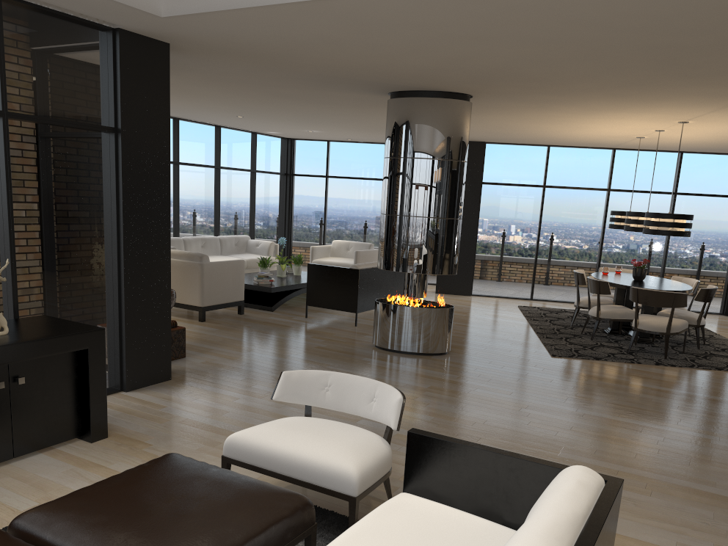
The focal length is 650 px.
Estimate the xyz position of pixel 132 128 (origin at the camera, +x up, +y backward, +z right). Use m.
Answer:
(1.09, -5.02, -1.75)

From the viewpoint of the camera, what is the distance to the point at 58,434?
3.96m

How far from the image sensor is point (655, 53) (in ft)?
15.3

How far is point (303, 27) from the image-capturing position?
4.53m

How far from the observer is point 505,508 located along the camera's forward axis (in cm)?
234

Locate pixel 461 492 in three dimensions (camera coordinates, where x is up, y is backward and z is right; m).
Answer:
(-0.84, -2.42, 0.37)

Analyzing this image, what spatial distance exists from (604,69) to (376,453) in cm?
374

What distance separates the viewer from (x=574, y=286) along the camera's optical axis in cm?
1176

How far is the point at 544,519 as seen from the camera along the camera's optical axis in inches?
68.4

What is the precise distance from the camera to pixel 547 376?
6.46m

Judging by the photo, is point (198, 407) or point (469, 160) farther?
point (469, 160)

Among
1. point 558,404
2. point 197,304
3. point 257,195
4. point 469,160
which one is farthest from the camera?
point 257,195

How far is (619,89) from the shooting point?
604cm

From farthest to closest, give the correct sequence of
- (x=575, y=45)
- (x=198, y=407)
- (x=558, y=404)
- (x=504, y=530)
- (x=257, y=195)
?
(x=257, y=195), (x=558, y=404), (x=198, y=407), (x=575, y=45), (x=504, y=530)

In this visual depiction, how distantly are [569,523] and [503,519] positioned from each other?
2.13 ft

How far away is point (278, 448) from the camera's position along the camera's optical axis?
308cm

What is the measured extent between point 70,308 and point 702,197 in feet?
34.2

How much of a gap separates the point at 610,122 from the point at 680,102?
1706mm

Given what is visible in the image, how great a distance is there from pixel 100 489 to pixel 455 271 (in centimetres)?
508

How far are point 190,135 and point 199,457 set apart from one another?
8130 mm

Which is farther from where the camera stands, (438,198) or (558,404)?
(438,198)

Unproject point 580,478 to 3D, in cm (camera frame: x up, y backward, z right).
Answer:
(-66, -203, 70)

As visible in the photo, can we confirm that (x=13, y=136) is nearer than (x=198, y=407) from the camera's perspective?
Yes
